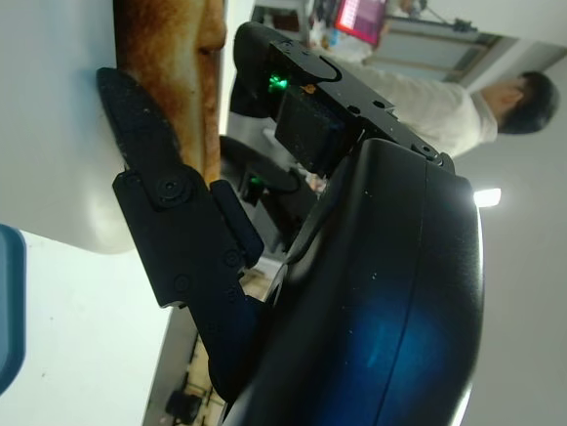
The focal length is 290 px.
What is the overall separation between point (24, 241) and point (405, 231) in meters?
0.286

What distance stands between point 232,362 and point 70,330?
0.355 metres

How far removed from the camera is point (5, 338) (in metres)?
0.237

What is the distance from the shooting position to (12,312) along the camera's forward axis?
236mm

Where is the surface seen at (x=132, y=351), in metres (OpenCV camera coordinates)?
(-0.250, 0.228, 0.480)

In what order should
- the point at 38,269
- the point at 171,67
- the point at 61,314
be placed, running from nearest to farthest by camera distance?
the point at 171,67, the point at 38,269, the point at 61,314

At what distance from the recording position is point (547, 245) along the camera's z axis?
2414 mm

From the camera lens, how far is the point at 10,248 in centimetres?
22.2

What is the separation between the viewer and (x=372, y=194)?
0.218 feet

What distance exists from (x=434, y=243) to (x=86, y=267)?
36.3cm

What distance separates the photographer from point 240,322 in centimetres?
7.0

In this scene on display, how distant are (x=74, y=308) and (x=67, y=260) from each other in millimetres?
64

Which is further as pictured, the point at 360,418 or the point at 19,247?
the point at 19,247

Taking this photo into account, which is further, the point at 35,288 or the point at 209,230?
the point at 35,288

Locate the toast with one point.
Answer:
(167,45)

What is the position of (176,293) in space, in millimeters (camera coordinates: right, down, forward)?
(-26, 19, 70)

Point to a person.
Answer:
(438, 103)

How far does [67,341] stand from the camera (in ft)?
1.052

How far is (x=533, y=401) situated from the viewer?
2.145 m
